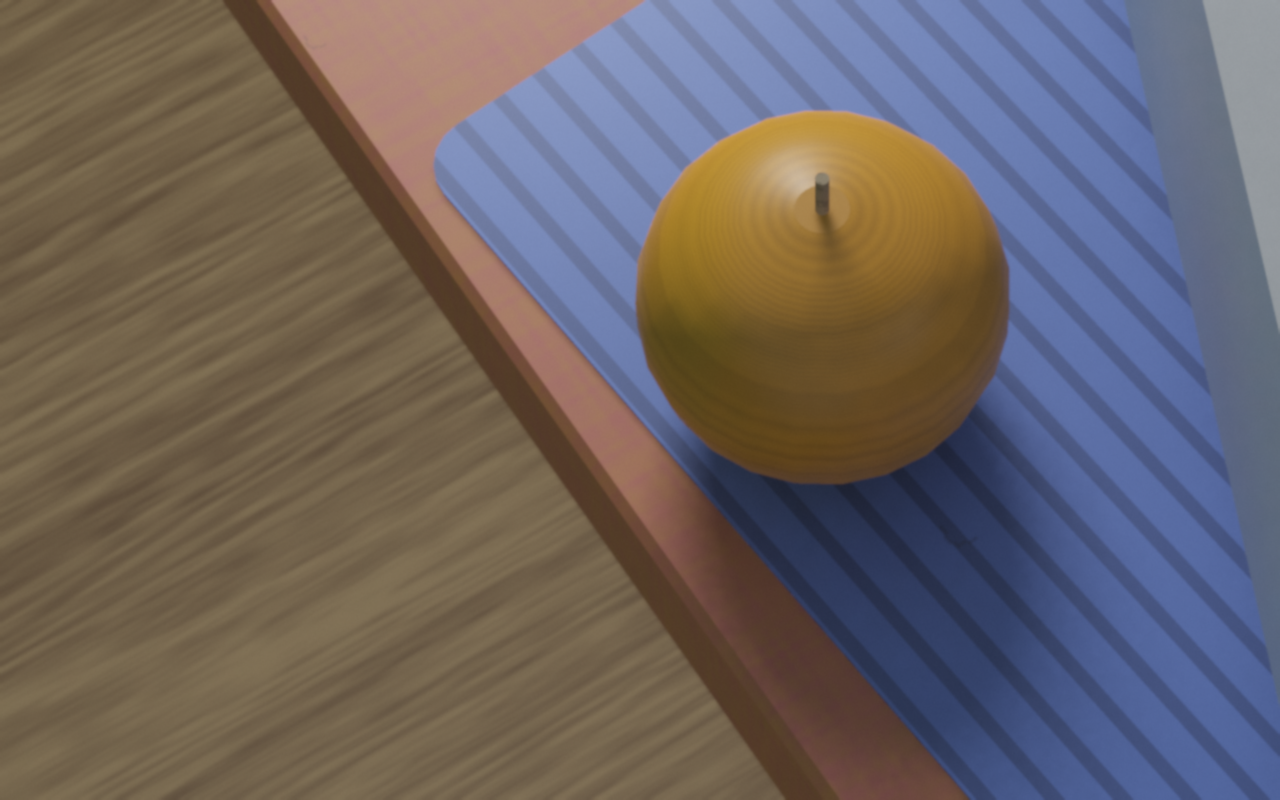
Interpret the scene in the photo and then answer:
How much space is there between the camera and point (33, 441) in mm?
1707

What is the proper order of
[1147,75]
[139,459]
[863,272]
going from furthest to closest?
[139,459] → [1147,75] → [863,272]

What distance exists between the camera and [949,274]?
0.745 m

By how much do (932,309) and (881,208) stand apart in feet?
0.064

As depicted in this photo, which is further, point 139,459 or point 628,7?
point 139,459

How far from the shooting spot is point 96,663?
1660 mm

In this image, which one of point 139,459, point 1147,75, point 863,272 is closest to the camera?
point 863,272

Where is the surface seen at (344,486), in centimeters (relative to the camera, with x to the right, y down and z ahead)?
(-11.6, 3.4, 169.2)

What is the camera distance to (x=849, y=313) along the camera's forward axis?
73.8cm

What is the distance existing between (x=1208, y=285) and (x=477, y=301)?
0.450 ft

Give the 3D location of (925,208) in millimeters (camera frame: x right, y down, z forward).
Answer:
(50, -33, 747)

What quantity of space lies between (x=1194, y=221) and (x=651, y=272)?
0.104 metres

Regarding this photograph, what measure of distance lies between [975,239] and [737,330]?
0.046 meters

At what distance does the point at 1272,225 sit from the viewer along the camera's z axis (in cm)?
72.2

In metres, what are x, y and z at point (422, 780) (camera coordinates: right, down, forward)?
(-0.083, 0.144, 1.631)

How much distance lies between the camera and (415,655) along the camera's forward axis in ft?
5.433

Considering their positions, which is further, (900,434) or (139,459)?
(139,459)

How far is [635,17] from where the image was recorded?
83.7 cm

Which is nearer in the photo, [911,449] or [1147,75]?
[911,449]

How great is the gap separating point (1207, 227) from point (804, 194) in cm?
7.8

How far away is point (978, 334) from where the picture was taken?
75.1cm

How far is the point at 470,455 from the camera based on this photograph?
1.696 meters

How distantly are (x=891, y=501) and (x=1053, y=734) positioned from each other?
2.14 inches
